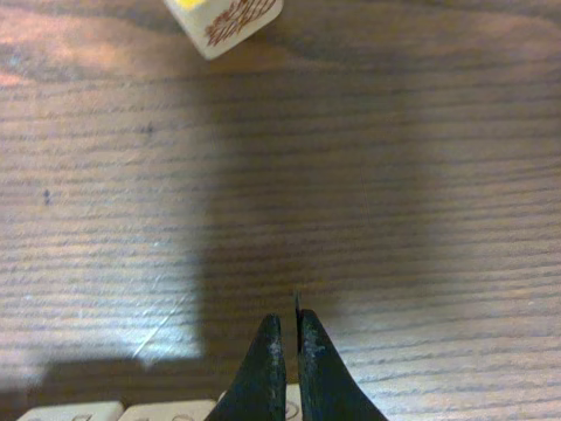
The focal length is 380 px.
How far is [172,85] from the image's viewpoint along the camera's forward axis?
0.119 metres

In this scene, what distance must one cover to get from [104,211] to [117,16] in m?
0.062

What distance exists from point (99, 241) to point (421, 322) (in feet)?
0.339

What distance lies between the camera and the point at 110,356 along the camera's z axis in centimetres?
11.8

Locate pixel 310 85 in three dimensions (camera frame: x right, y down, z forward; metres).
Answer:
(0.009, -0.039, 0.119)

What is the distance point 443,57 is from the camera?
4.68 inches

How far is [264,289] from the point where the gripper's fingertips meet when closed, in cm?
2.6

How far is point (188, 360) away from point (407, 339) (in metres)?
0.068

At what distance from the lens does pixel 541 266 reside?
118 mm

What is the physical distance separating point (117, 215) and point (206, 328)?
4.5 centimetres

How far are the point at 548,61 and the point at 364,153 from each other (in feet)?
0.217

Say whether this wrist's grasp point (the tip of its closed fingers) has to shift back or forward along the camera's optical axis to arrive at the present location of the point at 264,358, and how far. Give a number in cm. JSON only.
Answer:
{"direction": "back", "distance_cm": 2.3}

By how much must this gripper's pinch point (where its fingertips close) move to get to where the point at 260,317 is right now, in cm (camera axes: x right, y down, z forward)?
(-0.6, -0.1, 2.3)

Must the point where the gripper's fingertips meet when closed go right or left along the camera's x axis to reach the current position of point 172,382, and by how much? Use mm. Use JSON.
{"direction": "left", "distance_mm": 34}

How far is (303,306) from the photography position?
0.387 ft

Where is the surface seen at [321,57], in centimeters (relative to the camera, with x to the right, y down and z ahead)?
(1.3, -4.8, 11.9)

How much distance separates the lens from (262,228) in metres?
0.118

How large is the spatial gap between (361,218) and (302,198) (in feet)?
0.064

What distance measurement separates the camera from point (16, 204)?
0.388 ft

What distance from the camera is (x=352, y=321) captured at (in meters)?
0.118

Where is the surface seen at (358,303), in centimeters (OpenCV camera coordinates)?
(2.4, 2.9, 11.8)

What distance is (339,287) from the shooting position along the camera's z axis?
118 mm
